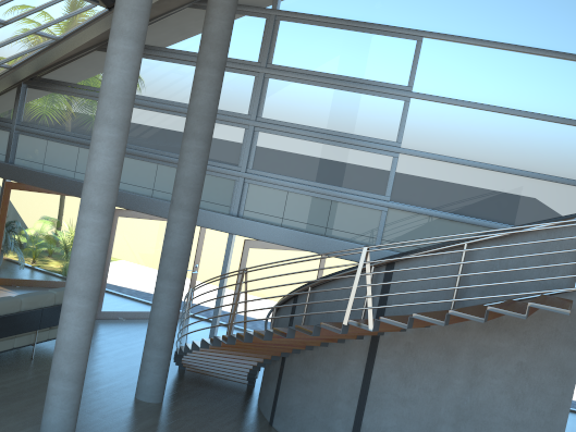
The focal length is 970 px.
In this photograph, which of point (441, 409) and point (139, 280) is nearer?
point (441, 409)

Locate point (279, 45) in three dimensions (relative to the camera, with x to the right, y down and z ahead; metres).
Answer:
(-0.15, -2.83, 16.05)

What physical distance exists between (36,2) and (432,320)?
8.29 m

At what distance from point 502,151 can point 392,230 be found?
6.84 ft

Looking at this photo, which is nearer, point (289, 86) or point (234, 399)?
point (234, 399)

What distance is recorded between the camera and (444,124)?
15412 millimetres

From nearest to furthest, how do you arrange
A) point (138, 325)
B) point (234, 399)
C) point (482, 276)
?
point (482, 276) < point (234, 399) < point (138, 325)

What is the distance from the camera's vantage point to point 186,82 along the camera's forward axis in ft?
54.5

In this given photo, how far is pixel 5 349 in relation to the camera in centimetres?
1275

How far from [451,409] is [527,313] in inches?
79.1

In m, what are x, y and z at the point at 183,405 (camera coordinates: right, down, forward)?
(-1.38, 2.50, 12.65)

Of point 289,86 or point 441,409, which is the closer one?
point 441,409

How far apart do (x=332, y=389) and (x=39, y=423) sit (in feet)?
11.2

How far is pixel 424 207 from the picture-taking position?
15.5m

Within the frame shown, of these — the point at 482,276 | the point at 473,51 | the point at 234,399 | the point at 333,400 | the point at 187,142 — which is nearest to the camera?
the point at 482,276

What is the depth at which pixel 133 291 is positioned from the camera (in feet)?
56.5

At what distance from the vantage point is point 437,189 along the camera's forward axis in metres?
15.5

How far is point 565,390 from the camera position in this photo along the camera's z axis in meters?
9.94

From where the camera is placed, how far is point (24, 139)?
59.2ft

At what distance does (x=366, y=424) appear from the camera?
1100cm

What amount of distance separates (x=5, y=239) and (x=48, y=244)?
91 centimetres

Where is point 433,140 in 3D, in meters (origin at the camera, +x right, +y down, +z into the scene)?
(2.29, -1.19, 15.46)

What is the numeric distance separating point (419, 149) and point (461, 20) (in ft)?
6.91
